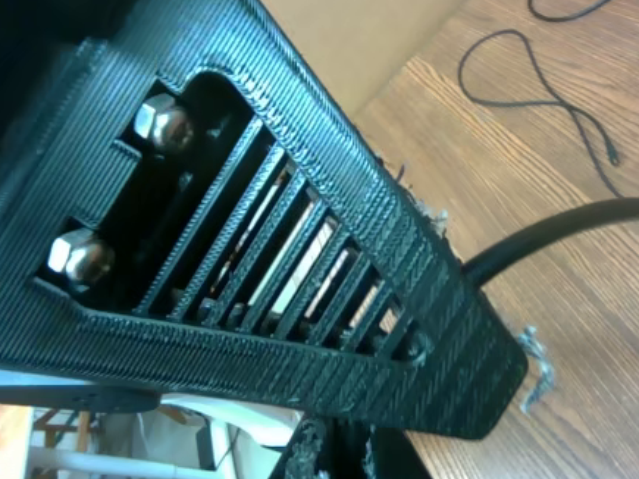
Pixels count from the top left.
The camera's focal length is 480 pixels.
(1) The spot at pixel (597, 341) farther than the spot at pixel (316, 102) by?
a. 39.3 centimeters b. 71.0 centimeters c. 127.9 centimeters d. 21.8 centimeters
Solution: a.
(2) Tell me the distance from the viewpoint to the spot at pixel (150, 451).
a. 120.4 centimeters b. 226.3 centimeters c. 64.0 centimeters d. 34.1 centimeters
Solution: b.
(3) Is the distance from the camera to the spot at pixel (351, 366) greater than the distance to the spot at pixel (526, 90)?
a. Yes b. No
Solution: b.
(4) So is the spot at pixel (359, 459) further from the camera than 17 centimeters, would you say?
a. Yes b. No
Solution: b.
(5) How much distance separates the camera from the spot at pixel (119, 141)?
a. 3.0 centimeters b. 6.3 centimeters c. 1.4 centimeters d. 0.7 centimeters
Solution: b.
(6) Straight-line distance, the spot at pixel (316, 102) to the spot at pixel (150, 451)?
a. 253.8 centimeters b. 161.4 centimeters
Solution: a.
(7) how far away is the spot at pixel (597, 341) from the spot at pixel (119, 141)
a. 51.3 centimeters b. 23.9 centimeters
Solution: a.
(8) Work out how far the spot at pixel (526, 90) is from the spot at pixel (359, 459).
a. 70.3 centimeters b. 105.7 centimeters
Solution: a.
